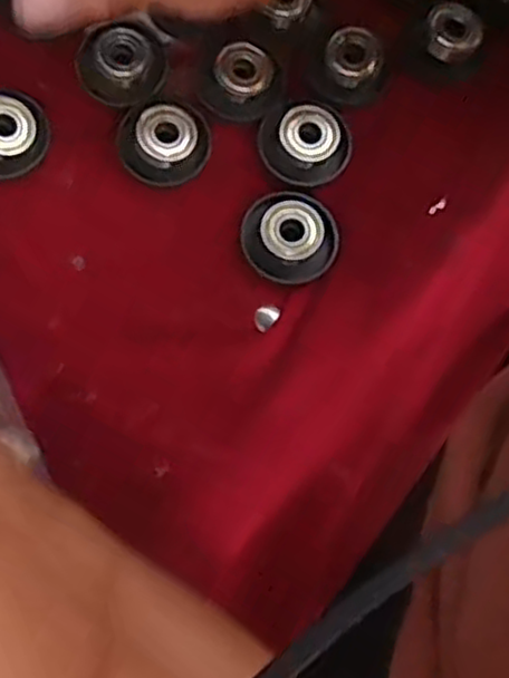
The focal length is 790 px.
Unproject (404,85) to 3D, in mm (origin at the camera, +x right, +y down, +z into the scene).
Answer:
(55, -95, 297)

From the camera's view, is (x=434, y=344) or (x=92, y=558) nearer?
(x=92, y=558)

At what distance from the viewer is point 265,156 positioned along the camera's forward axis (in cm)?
28.3

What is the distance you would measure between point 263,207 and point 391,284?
0.06 metres

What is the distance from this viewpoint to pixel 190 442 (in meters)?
0.27

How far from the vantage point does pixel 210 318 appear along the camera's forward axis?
273 mm

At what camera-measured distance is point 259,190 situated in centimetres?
28.3

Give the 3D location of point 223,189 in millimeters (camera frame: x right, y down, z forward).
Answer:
(-12, -54, 282)

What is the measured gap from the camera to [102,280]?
0.887 feet

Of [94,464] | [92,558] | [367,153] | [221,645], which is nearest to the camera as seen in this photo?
[92,558]

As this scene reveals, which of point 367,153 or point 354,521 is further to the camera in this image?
point 354,521

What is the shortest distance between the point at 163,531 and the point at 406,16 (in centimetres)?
20.9

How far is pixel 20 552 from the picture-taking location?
16.8 centimetres

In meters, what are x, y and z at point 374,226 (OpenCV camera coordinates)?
(0.042, -0.040, 0.283)

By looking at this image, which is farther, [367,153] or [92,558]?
[367,153]

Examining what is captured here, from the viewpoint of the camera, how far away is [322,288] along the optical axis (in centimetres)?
27.8

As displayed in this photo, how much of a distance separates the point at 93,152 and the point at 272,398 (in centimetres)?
10.9

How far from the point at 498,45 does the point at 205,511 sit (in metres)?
0.20

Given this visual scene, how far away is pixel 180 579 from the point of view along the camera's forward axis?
256mm

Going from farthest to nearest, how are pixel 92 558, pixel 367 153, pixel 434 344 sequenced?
1. pixel 434 344
2. pixel 367 153
3. pixel 92 558

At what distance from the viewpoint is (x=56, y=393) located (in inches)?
10.33

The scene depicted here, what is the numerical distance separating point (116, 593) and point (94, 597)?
0.035 ft

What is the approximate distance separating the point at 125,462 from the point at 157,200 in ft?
0.30
